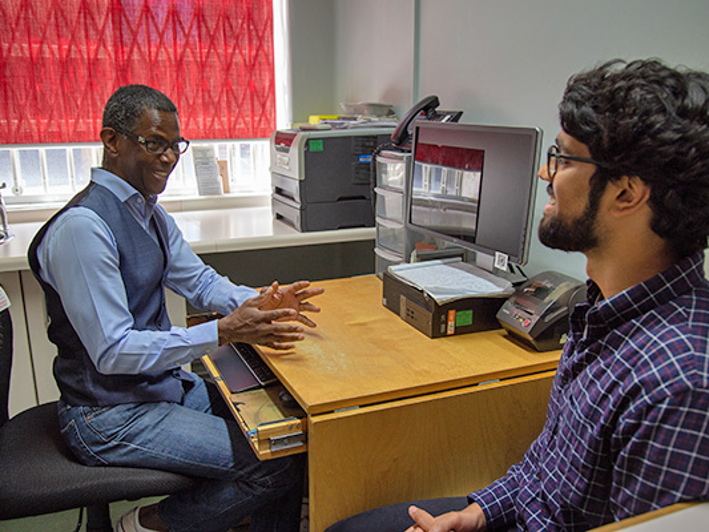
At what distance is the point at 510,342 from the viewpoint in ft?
5.33

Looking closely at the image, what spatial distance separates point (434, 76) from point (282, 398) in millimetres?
1564

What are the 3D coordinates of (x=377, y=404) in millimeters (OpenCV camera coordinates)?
(49, 303, 1346)

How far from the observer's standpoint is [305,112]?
342 cm

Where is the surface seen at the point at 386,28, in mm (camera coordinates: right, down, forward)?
(145, -1079, 2808)

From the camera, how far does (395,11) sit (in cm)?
271

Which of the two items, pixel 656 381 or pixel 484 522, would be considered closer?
pixel 656 381

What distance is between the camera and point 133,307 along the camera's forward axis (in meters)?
1.55

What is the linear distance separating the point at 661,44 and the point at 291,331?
1142 millimetres

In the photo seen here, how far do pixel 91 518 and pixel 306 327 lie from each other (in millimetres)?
746

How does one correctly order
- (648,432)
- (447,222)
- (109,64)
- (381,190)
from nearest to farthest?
(648,432), (447,222), (381,190), (109,64)

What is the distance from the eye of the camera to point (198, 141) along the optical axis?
3.29 m

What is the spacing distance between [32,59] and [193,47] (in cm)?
75

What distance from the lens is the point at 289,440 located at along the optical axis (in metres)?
1.34

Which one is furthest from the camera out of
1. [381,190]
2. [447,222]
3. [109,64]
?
[109,64]

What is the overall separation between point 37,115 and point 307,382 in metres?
2.31

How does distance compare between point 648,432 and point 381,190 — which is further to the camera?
point 381,190

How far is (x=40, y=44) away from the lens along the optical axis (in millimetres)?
2878

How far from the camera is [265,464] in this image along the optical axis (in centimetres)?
151

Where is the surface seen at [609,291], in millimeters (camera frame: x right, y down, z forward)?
(435, 44, 1056)

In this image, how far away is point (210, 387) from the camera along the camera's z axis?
1.82 meters

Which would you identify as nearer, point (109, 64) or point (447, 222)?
point (447, 222)

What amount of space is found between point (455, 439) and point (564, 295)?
17.8 inches
